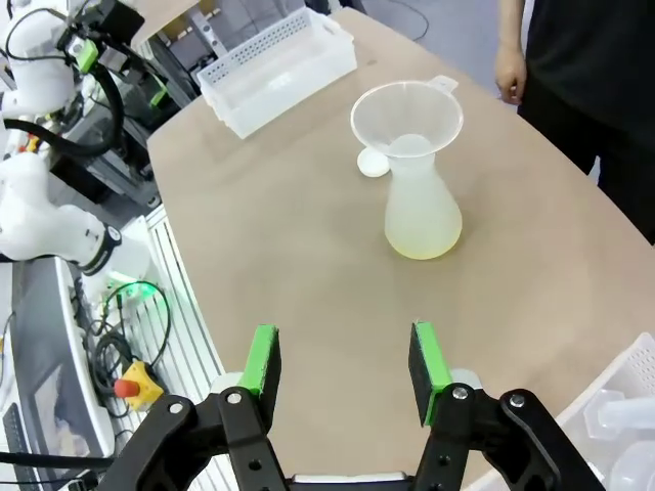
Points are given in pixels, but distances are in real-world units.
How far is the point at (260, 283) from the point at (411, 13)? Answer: 228.2 centimeters.
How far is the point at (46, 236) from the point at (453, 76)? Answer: 78.7 centimeters.
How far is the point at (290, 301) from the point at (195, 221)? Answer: 24.9 centimeters.
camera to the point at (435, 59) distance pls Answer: 60.9 centimeters.
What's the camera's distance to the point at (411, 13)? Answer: 202.5 centimeters.
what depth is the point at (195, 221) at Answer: 62.5 centimeters.
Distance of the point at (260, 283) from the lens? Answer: 53.2 centimeters.
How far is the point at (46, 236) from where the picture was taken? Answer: 53.3 centimeters.
